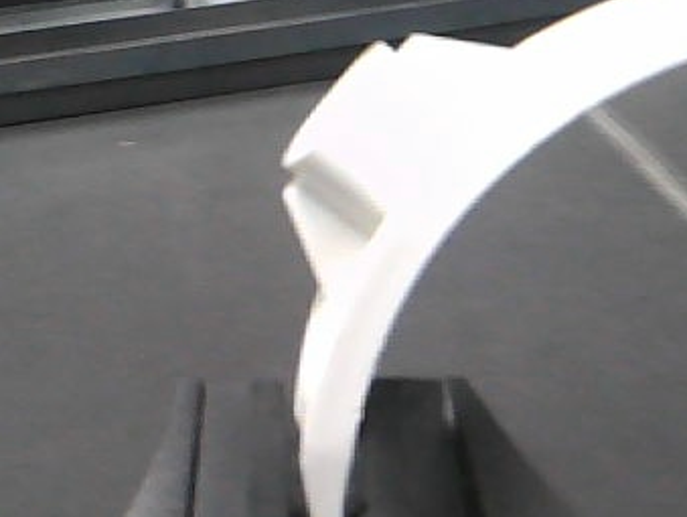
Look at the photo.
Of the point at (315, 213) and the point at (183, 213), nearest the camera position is the point at (315, 213).
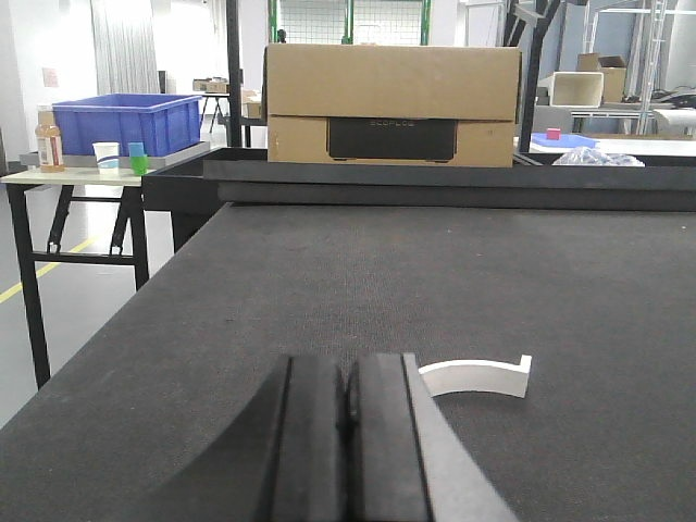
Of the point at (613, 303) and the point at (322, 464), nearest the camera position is the point at (322, 464).
